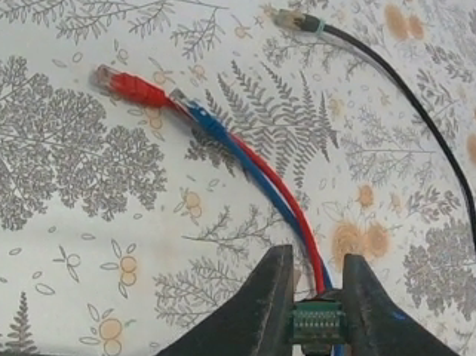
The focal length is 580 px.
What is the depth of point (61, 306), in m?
0.293
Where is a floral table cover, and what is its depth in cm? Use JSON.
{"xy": [46, 215], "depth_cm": 29.7}
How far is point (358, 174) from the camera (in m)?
0.503
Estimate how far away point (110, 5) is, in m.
0.351
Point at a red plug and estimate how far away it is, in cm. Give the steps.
Pixel: (129, 86)
Edge pixels: (97, 71), (167, 106)
Span in the image = √((167 − 97)² + (106 − 71)²) = 78 px
Actual span ≈ 4.5 cm
Depth = focal length × actual span ÷ span in the image = 580 × 4.5 ÷ 78 = 33.5 cm
